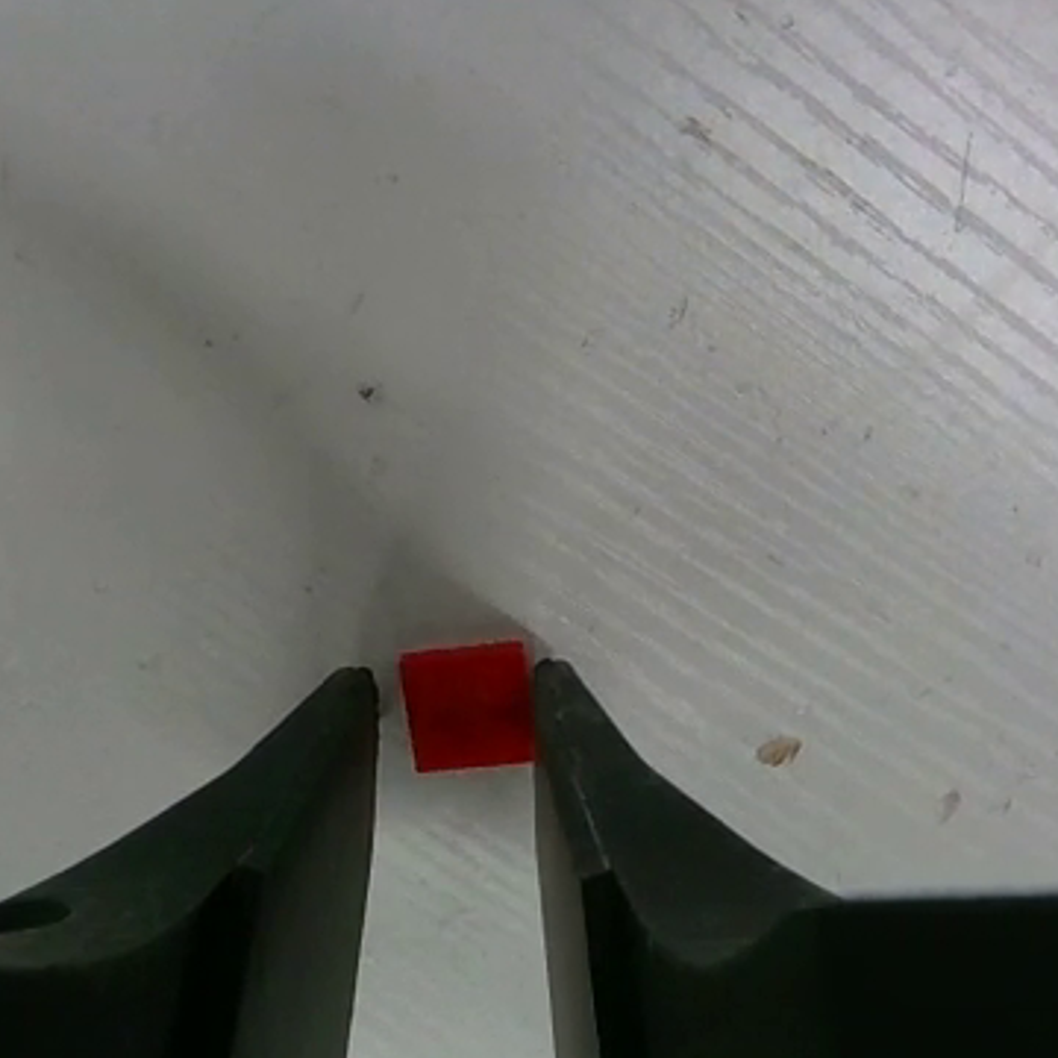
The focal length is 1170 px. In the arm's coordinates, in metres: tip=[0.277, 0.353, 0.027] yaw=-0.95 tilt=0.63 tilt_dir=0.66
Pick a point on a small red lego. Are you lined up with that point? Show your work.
Small red lego: pixel (465, 692)
Where the gripper would land, going straight down: (454, 684)
Gap right in the picture ≈ 0.001 m
Gap up in the picture ≈ -0.001 m
Picture right, in the arm's axes = (cos(yaw), sin(yaw)) = (cos(-0.95), sin(-0.95)) = (0.582, -0.813)
Picture up, in the arm's axes = (-sin(yaw), cos(yaw)) = (0.813, 0.582)
Move = gap right × picture right + gap up × picture up = 0.001 × (0.582, -0.813) + (-0.001) × (0.813, 0.582) = (0.000, -0.001) m
New position = tip + move = (0.277, 0.353) + (0.000, -0.001) = (0.277, 0.352) m
Length of the move = √(0.000² + (-0.001)²) = 0.001 m
Lined up (within 0.02 m)? 0.001 < 0.02, so yes
